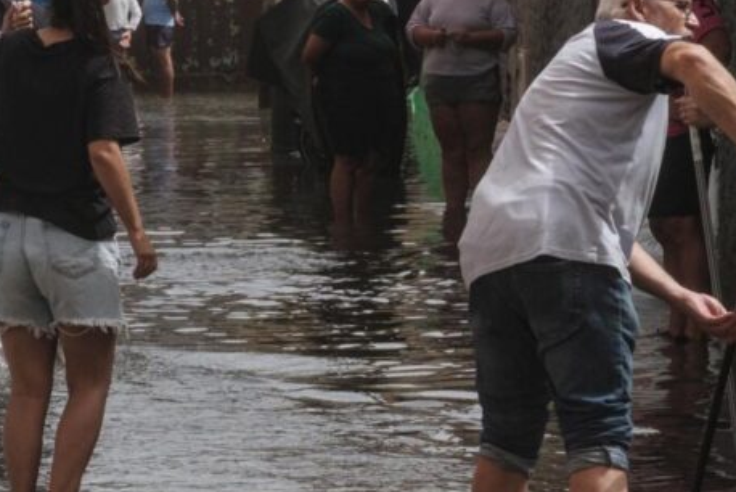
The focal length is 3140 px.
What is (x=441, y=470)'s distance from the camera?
405 inches

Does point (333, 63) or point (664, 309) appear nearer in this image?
point (664, 309)

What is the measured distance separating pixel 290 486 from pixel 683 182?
139 inches

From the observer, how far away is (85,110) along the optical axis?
901 centimetres

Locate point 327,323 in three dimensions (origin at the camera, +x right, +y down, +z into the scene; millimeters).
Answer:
(-190, 360, 14530)

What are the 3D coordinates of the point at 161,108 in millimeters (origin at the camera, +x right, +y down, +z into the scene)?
(-2220, -1478, 33687)

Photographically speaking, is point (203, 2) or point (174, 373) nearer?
point (174, 373)

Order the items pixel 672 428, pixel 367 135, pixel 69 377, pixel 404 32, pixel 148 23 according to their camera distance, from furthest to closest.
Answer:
pixel 148 23
pixel 404 32
pixel 367 135
pixel 672 428
pixel 69 377

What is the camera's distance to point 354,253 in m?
17.8

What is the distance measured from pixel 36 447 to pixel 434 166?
586 inches

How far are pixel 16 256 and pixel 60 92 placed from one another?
489 millimetres

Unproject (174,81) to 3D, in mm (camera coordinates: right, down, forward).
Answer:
(-2320, -1975, 37553)

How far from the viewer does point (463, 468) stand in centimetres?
1033

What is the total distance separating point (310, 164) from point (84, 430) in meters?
14.7

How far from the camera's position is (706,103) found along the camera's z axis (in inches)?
281

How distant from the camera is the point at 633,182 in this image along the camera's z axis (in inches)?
296

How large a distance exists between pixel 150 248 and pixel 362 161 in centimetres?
1012

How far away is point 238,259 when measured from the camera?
57.8 feet

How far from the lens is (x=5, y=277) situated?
29.4ft

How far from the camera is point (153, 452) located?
10.7 m

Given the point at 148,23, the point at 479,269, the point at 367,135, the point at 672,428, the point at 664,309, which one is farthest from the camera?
the point at 148,23

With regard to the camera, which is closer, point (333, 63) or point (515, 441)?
point (515, 441)

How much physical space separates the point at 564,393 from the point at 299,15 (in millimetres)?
16481
